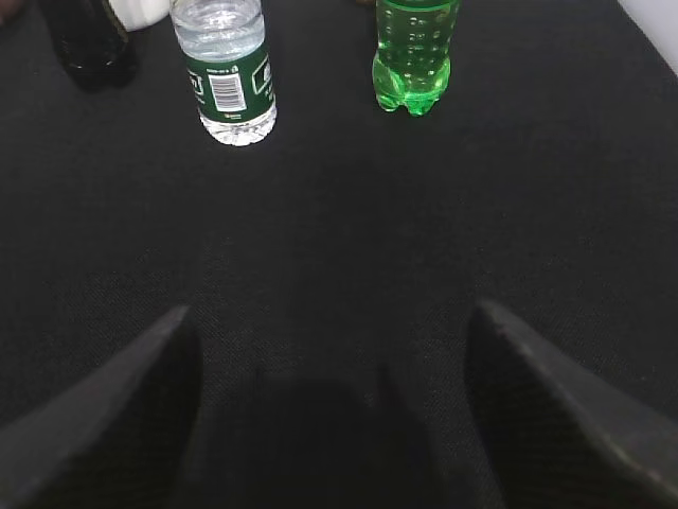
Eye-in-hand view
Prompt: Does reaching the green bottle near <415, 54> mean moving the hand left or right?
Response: right

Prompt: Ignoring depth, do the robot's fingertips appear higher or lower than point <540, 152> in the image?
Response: lower

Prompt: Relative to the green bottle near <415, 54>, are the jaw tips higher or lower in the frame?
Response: lower

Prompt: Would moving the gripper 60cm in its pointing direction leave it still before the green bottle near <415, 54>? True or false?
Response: false

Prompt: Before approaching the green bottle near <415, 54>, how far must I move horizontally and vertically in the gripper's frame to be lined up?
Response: 6.2cm to the right / 3.7cm up

